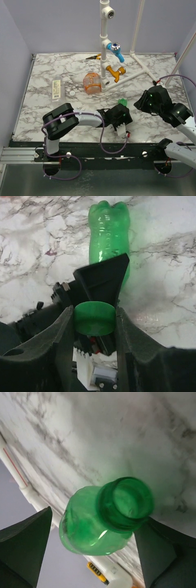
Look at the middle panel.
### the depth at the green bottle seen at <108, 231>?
0.287 m

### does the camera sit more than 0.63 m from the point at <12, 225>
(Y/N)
N

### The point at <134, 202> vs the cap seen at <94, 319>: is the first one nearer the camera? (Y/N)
N

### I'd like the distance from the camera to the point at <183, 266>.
0.296 m

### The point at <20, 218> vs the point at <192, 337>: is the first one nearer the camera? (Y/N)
N

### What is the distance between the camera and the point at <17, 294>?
0.448 m

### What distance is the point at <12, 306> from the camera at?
0.460 m

